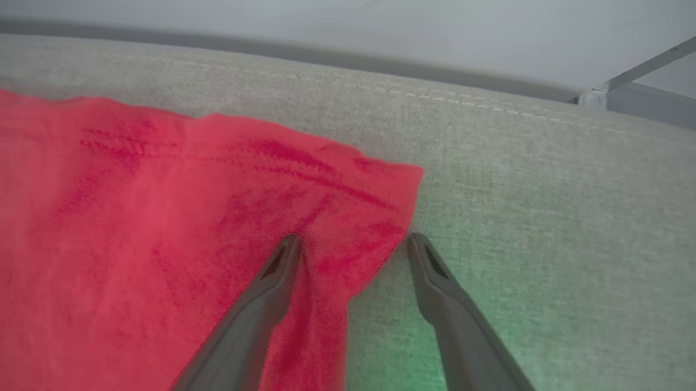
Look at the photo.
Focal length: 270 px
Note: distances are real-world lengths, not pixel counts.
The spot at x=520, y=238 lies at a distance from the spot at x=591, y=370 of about 67 mm.
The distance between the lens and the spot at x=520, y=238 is 128 mm.
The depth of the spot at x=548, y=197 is 133 mm.
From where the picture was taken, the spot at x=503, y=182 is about 134 mm away.
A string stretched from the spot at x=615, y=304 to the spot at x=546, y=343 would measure 41 mm.
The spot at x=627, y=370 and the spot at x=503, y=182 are 104 mm apart.
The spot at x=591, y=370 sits 115 mm from the camera.
